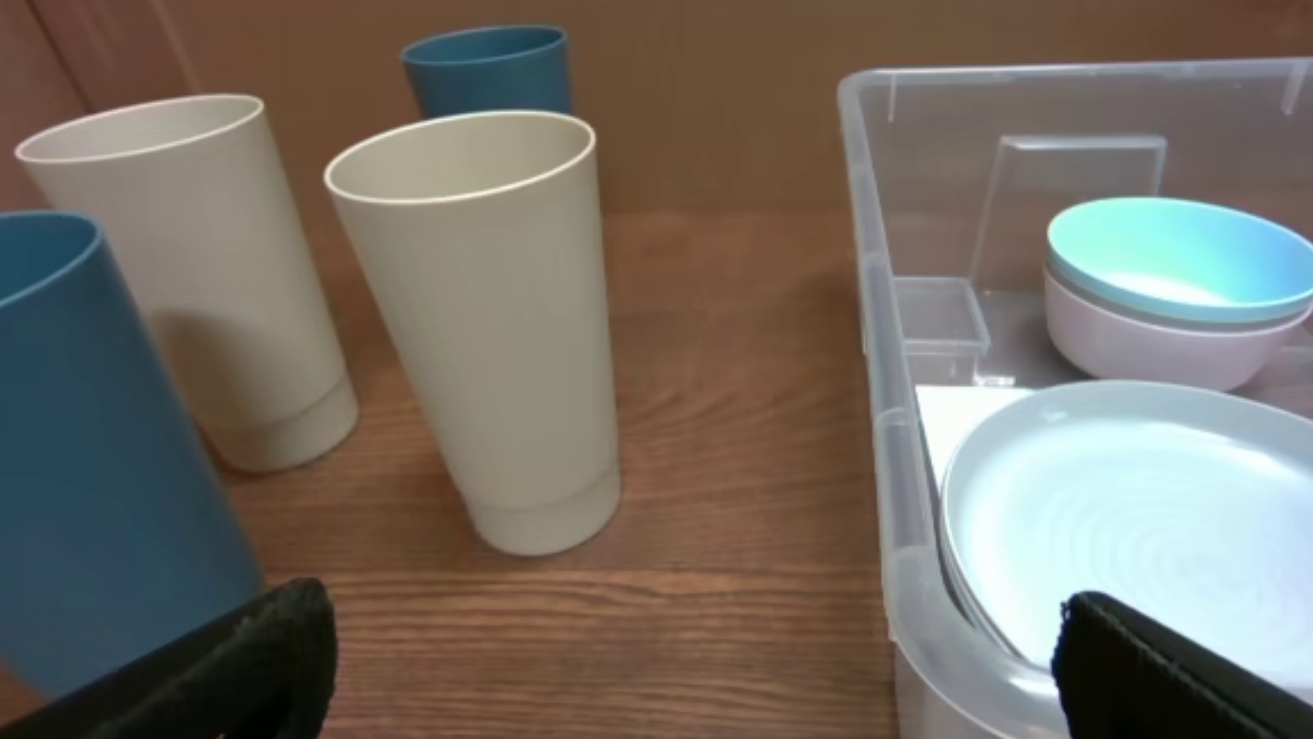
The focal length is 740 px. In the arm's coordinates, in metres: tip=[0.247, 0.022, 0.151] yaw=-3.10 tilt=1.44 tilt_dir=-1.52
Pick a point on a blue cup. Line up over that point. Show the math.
Blue cup: pixel (484, 69)
Where the gripper would land: below the picture
Error right in the picture ≈ -0.110 m
Error up in the picture ≈ 0.323 m
Picture right, in the arm's axes = (cos(yaw), sin(yaw)) = (cos(-3.10), sin(-3.10)) = (-0.999, -0.042)
Picture up, in the arm's axes = (-sin(yaw), cos(yaw)) = (0.042, -0.999)
Move = error right × picture right + error up × picture up = -0.110 × (-0.999, -0.042) + 0.323 × (0.042, -0.999) = (0.123, -0.318) m
Target = tip + move = (0.247, 0.022) + (0.123, -0.318) = (0.370, -0.296) m
Length of the move = √(0.123² + (-0.318)²) = 0.341 m
Lined up before the move (within 0.02 m)? 0.341 ≥ 0.02, so no
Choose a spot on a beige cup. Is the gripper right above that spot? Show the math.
Beige cup: pixel (525, 335)
Where the gripper would land: below the picture
Error right in the picture ≈ -0.062 m
Error up in the picture ≈ 0.149 m
Picture right, in the arm's axes = (cos(yaw), sin(yaw)) = (cos(-3.10), sin(-3.10)) = (-0.999, -0.042)
Picture up, in the arm's axes = (-sin(yaw), cos(yaw)) = (0.042, -0.999)
Move = error right × picture right + error up × picture up = -0.062 × (-0.999, -0.042) + 0.149 × (0.042, -0.999) = (0.068, -0.146) m
Target = tip + move = (0.247, 0.022) + (0.068, -0.146) = (0.315, -0.124) m
Length of the move = √(0.068² + (-0.146)²) = 0.161 m
Lined up (within 0.02 m)? 0.161 ≥ 0.02, so no
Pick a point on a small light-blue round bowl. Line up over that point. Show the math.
Small light-blue round bowl: pixel (1182, 260)
Where the gripper would land: below the picture
Error right in the picture ≈ 0.256 m
Error up in the picture ≈ 0.303 m
Picture right, in the arm's axes = (cos(yaw), sin(yaw)) = (cos(-3.10), sin(-3.10)) = (-0.999, -0.042)
Picture up, in the arm's axes = (-sin(yaw), cos(yaw)) = (0.042, -0.999)
Move = error right × picture right + error up × picture up = 0.256 × (-0.999, -0.042) + 0.303 × (0.042, -0.999) = (-0.243, -0.313) m
Target = tip + move = (0.247, 0.022) + (-0.243, -0.313) = (0.004, -0.291) m
Length of the move = √((-0.243)² + (-0.313)²) = 0.396 m
Lined up before the move (within 0.02 m)? 0.396 ≥ 0.02, so no
